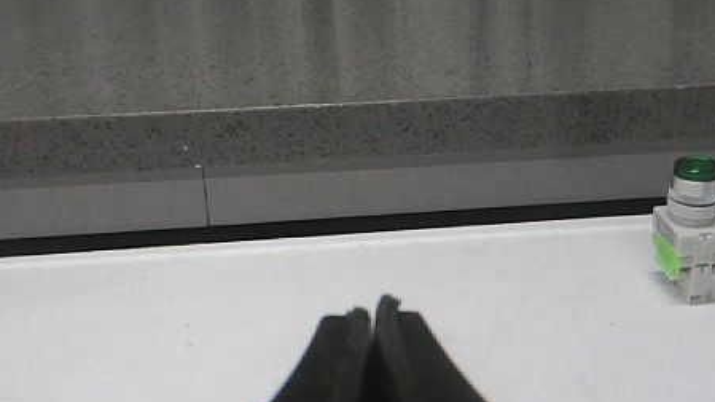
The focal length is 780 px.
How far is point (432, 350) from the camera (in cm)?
10.7
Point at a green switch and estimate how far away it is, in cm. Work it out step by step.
Pixel: (691, 230)
Opposite edges: (691, 155), (691, 302)
Apparent size = 302 − 155 = 147 px
Physical size ≈ 8.4 cm
Distance = focal length × physical size ÷ apparent size = 780 × 8.4 ÷ 147 = 44.6 cm
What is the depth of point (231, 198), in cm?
53.1
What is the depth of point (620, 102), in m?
0.512
